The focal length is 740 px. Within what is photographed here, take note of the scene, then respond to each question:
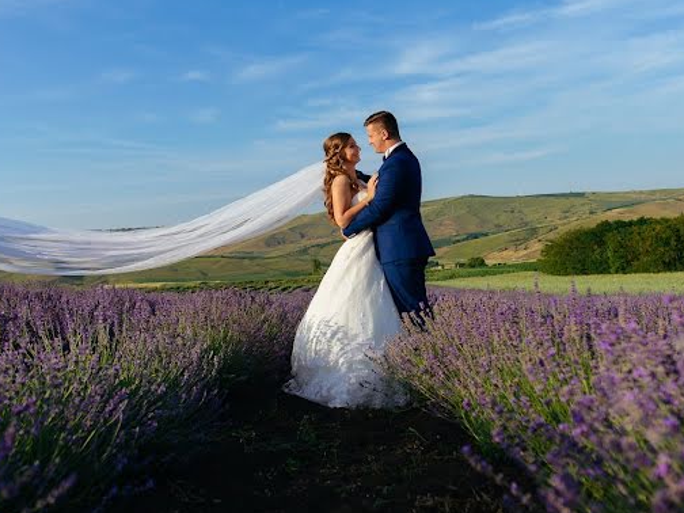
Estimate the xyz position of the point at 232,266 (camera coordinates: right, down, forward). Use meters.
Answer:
(-3.06, 0.27, 20.78)

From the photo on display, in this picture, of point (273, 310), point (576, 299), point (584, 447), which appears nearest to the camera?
point (584, 447)

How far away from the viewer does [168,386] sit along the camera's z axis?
354 cm

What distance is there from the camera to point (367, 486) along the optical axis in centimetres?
327

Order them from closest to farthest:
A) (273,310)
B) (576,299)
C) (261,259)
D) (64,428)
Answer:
1. (64,428)
2. (576,299)
3. (273,310)
4. (261,259)

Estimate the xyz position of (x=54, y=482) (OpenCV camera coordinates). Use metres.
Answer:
(-0.93, 0.73, 2.43)

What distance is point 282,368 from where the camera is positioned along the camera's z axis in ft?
20.5

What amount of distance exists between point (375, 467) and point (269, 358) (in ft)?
8.06

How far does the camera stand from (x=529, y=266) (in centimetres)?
2482

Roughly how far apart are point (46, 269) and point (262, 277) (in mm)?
12075

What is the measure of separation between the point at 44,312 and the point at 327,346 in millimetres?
2398

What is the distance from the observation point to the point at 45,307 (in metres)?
6.14

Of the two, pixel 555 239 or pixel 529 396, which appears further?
pixel 555 239

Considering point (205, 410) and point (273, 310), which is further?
point (273, 310)

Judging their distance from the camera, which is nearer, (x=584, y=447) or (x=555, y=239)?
(x=584, y=447)

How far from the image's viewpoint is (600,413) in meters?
2.11

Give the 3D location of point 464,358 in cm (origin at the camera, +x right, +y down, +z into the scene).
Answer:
(62, 51, 379)

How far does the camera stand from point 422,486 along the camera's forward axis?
3164 mm

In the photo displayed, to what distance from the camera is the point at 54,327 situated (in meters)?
5.37

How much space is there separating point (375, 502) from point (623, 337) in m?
1.17

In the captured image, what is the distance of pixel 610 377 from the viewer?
2156mm

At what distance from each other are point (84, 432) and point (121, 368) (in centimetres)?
79

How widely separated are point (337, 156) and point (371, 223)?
23.2 inches
